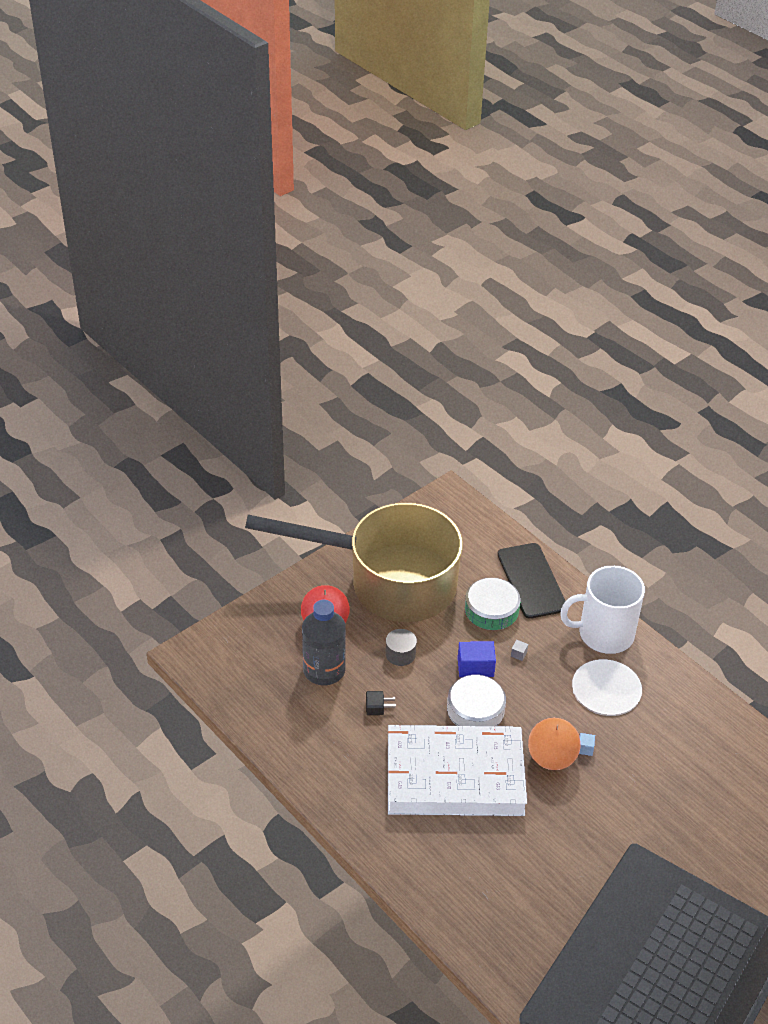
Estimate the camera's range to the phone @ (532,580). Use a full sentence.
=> In camera coordinates, the phone @ (532,580) has a depth of 7.8 ft.
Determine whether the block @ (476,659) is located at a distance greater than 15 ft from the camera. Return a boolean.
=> False
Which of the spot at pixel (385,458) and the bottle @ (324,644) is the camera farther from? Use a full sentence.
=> Of the spot at pixel (385,458) and the bottle @ (324,644), the one sitting further away is the spot at pixel (385,458).
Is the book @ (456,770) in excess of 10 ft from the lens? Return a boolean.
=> False
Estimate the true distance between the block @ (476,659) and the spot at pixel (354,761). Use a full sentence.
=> The block @ (476,659) and the spot at pixel (354,761) sit about 0.8 ft from each other.
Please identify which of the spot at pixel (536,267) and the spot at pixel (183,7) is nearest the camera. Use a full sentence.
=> The nearer to the camera, of the spot at pixel (536,267) and the spot at pixel (183,7), is the spot at pixel (183,7).
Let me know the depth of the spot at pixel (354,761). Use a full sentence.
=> The spot at pixel (354,761) sits 7.0 ft from the camera.
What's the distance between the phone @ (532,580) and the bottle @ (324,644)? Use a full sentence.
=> The vector from the phone @ (532,580) to the bottle @ (324,644) has a length of 1.3 ft.
